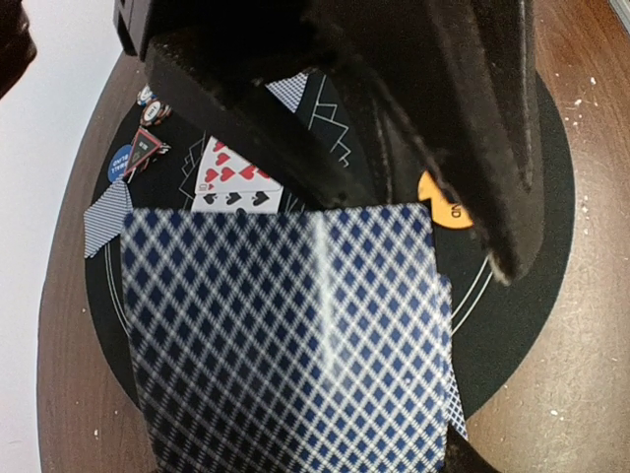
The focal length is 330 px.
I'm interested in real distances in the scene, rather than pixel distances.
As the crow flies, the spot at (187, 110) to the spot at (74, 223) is 16.2 inches.
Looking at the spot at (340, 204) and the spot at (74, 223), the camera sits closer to the spot at (340, 204).
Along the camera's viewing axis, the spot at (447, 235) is 7.7 inches out.
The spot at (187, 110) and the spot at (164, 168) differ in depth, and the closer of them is the spot at (187, 110).
